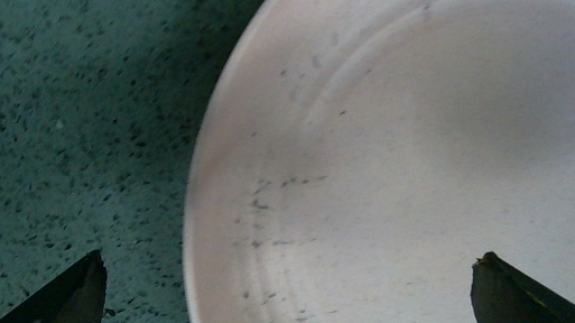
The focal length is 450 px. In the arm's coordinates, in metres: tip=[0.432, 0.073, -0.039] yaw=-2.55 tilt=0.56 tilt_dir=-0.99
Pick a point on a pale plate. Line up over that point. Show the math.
Pale plate: at (407, 120)
Going straight down, the gripper lands at: (271, 243)
Offset right in the image: about 0.046 m
Offset up in the image: about 0.043 m
Image right, in the arm's axes = (cos(yaw), sin(yaw)) = (cos(-2.55), sin(-2.55)) = (-0.830, -0.558)
Image up, in the arm's axes = (-sin(yaw), cos(yaw)) = (0.558, -0.830)
Move = offset right * image right + offset up * image up = 0.046 * (-0.830, -0.558) + 0.043 * (0.558, -0.830) = (-0.014, -0.061) m
Goal = tip + move = (0.432, 0.073) + (-0.014, -0.061) = (0.418, 0.012) m
Length of the move = sqrt((-0.014)^2 + (-0.061)^2) = 0.063 m
Already lined up (within 0.02 m)? 0.063 >= 0.02, so no
